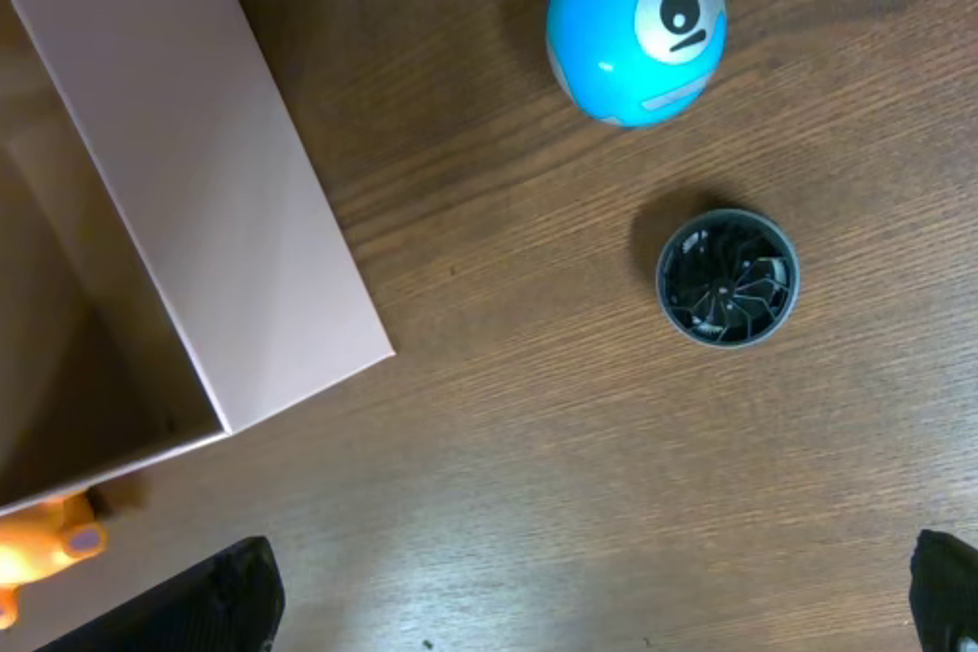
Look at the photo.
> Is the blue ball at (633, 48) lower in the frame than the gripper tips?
no
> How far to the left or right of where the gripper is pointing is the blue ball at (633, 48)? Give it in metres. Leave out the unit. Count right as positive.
+0.016
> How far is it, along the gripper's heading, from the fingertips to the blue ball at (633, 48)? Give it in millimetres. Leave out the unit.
139
